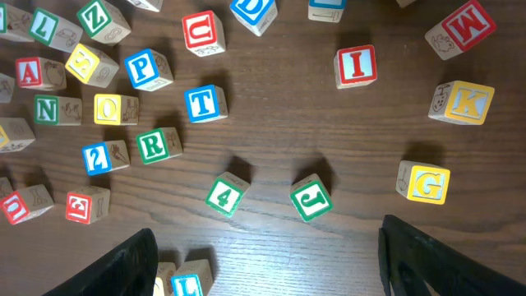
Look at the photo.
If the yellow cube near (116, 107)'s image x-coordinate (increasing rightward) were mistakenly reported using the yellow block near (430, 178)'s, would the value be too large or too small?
Too large
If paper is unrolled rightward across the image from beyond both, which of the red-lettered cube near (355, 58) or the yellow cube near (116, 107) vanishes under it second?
The red-lettered cube
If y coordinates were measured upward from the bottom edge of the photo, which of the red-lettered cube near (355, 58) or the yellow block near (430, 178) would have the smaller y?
The yellow block
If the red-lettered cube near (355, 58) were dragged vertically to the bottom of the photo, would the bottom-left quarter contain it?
No
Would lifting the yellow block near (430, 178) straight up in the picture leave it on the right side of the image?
Yes
